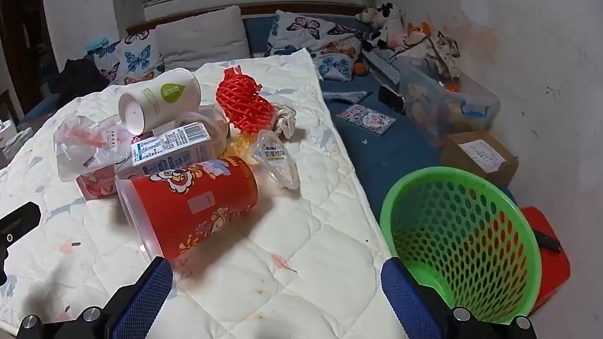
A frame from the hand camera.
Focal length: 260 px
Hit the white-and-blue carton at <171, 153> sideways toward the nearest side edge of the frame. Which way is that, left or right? left
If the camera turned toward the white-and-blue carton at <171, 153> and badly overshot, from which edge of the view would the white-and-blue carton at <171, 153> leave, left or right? right
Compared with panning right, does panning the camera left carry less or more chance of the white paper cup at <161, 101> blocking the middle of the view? more
